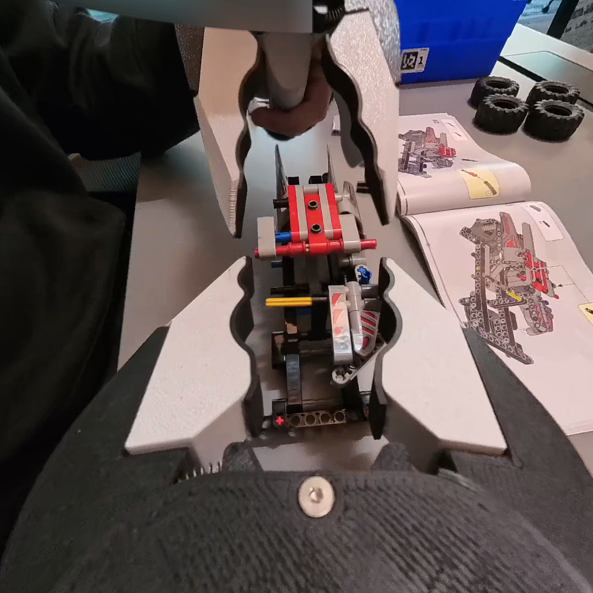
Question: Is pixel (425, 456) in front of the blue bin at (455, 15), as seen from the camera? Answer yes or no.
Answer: yes

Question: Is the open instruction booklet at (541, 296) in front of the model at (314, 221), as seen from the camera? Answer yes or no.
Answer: no

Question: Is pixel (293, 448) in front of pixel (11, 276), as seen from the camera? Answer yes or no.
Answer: yes

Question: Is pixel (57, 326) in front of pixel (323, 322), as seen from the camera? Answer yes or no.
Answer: no

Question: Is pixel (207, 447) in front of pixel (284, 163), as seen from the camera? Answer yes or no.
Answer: yes

